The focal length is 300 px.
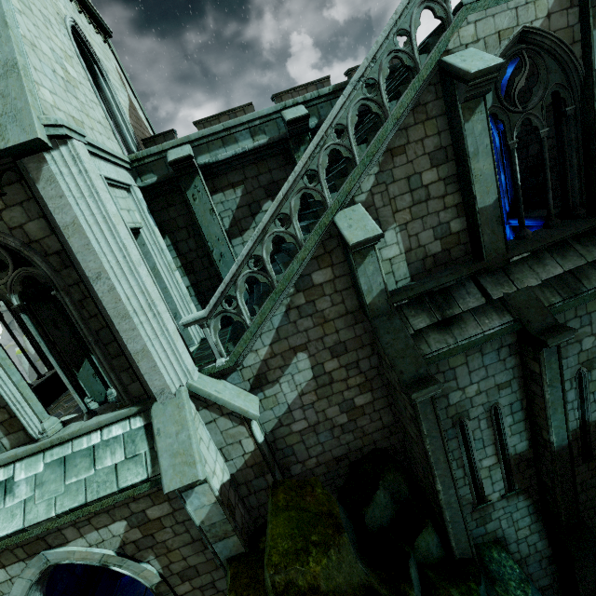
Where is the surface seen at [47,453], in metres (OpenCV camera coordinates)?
(-5.36, 3.31, 6.37)

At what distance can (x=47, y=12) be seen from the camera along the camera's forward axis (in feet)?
23.6

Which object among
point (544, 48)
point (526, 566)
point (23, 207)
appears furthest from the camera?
point (526, 566)

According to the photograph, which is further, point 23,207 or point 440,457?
point 440,457

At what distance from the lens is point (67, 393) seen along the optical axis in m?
11.8

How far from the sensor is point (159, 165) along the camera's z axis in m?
8.16

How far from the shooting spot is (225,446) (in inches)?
280

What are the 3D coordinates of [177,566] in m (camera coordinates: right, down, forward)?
(-2.79, 6.22, 6.90)

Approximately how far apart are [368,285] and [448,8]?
19.2 ft

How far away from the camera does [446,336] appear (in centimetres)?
678

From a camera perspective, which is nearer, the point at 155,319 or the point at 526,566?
the point at 155,319

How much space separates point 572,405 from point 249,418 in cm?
851

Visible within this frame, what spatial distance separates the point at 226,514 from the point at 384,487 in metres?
4.06

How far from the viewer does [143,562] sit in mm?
6723

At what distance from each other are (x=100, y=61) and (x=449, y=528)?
17.1 meters

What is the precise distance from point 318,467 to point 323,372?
3001 mm

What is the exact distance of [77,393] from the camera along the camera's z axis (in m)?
6.46

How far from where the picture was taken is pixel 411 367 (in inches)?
259

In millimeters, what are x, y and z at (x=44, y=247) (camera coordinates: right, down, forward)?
(-4777, -955, 5609)

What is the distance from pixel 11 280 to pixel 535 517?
1446 centimetres

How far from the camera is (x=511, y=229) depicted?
10.3 metres

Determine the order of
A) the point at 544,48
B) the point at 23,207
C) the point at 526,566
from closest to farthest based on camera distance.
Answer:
the point at 23,207 < the point at 544,48 < the point at 526,566
